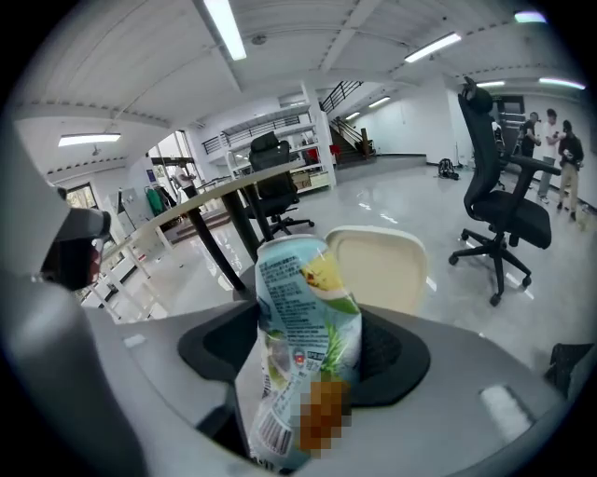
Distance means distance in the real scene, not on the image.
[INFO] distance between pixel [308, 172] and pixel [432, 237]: 8 ft
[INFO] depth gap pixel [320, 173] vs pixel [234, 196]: 7 ft
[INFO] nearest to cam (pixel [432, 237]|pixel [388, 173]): pixel [432, 237]
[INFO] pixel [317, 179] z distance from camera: 9 ft
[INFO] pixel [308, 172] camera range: 10 ft
